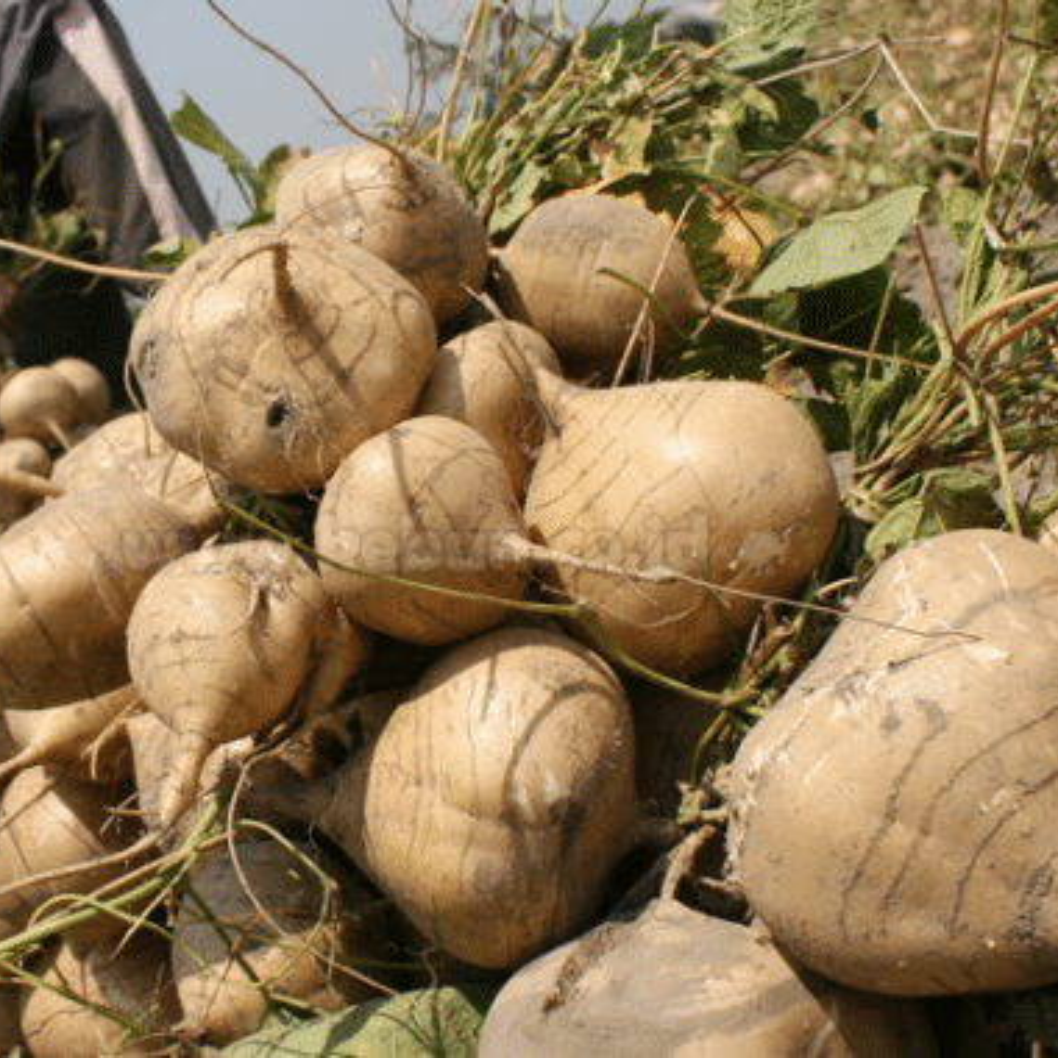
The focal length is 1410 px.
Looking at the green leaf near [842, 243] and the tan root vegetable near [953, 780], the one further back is the green leaf.
